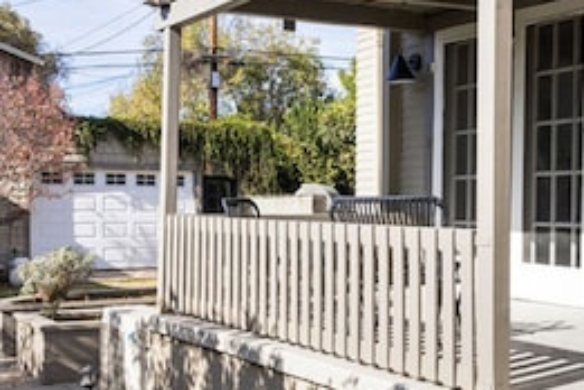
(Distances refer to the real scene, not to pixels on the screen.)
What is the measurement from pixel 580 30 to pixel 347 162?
14113 millimetres

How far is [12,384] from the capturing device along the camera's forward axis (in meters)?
7.73

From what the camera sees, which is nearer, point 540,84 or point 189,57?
point 540,84

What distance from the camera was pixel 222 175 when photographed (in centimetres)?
1837

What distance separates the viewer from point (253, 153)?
18540mm

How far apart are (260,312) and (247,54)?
26122 mm

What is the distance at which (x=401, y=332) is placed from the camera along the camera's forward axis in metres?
3.54

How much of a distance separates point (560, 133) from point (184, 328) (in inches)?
109

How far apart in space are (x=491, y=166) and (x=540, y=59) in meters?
3.04

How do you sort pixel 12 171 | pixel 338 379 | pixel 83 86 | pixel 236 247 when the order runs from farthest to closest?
pixel 83 86 > pixel 12 171 > pixel 236 247 > pixel 338 379

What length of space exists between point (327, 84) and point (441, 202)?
24.8m

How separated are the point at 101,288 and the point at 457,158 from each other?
6316 mm

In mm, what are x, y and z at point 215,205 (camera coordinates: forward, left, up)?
(18700, 1620, -225)

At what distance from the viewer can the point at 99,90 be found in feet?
110

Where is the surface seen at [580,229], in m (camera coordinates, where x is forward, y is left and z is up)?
(5.44, -1.88, -0.23)

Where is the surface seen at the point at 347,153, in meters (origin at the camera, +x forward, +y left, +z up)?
(19.77, -1.31, 0.95)

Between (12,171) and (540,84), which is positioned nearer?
(540,84)

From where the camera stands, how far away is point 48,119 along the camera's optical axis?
15235 mm

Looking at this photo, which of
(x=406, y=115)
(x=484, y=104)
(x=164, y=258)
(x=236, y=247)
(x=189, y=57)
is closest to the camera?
(x=484, y=104)

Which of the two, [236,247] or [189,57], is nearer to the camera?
[236,247]

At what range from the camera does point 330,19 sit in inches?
255

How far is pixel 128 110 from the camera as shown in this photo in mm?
32527

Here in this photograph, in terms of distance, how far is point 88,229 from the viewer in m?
17.3
